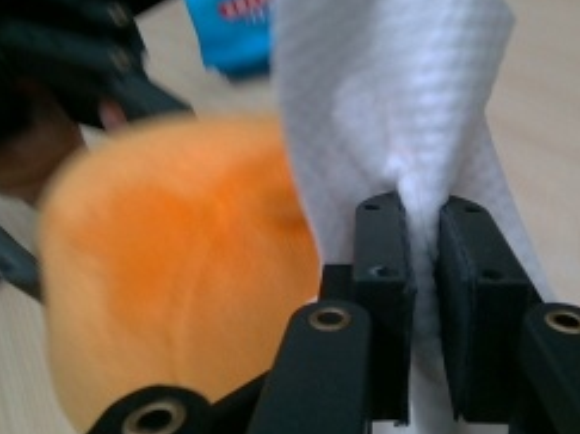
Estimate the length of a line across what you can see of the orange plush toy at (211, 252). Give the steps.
True size ≈ 6.5 cm
Edge pixels: (44, 292), (309, 229)
Size in pixels = sqrt((309 - 44)^2 + (292 - 229)^2) = 272 px
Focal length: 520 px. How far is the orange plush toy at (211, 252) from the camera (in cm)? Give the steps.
Distance from the camera = focal length * true size / size in pixels = 520 * 6.5 / 272 = 12.4 cm
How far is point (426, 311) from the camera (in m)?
0.097
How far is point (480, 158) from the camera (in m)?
0.131
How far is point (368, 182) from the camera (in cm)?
11.4
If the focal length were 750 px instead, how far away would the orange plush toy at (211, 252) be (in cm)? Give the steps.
Distance from the camera = focal length * true size / size in pixels = 750 * 6.5 / 272 = 17.9 cm
